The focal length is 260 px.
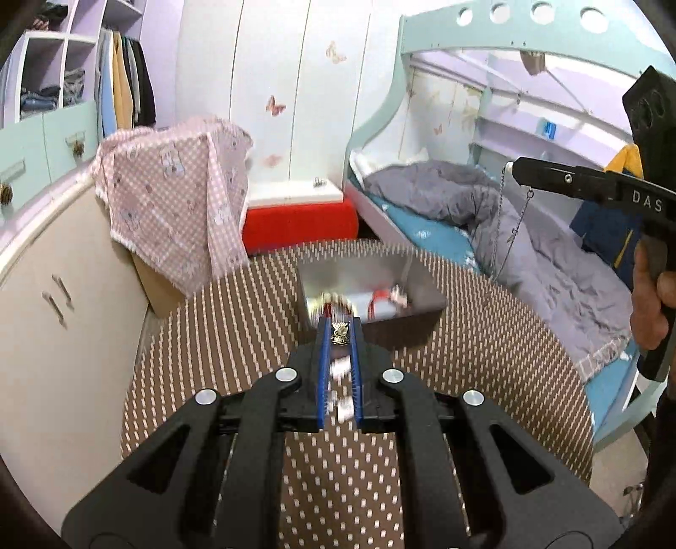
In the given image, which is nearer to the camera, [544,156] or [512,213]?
[512,213]

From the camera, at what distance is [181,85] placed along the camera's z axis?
40.56 inches

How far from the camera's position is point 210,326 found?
10.67 inches

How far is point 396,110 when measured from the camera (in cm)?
154.7

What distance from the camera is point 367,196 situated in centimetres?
146.9

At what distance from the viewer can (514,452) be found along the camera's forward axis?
0.139 feet

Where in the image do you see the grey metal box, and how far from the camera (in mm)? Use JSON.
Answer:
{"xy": [427, 295], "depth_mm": 285}

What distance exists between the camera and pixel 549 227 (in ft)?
3.298

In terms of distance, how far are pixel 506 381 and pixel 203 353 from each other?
0.344m

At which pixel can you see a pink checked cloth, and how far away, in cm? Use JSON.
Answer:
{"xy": [178, 194], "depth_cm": 77.6}

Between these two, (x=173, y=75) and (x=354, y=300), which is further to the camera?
(x=173, y=75)

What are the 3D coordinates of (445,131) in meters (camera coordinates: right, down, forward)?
(0.834, -1.028, 1.755)

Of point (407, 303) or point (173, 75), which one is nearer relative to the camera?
point (407, 303)

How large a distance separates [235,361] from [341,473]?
0.151 metres

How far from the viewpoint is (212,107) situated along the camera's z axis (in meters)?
1.199

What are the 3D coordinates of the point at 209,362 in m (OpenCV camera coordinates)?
(-0.135, 0.105, 0.233)

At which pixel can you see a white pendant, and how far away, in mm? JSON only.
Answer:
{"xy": [340, 368], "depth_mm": 246}

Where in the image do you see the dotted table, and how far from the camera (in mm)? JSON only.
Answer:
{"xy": [237, 312], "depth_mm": 295}

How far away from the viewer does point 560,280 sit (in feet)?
2.495

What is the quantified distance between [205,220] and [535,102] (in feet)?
7.212

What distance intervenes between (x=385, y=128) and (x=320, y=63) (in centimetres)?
63.4
